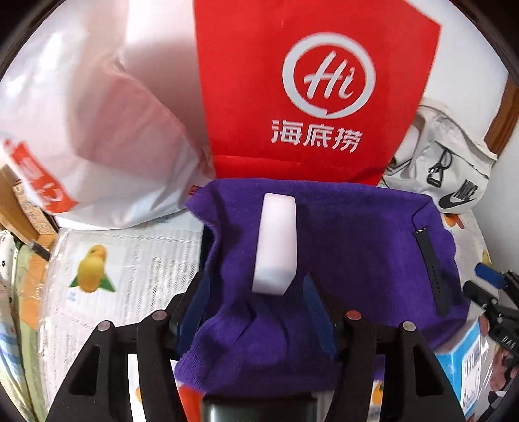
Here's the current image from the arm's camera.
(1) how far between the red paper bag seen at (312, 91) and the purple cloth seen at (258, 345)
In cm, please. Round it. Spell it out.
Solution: twenty-three centimetres
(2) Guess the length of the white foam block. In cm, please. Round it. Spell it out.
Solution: nine centimetres
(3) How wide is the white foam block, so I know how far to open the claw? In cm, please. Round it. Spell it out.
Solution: three centimetres
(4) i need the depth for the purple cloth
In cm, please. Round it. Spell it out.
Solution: fifteen centimetres
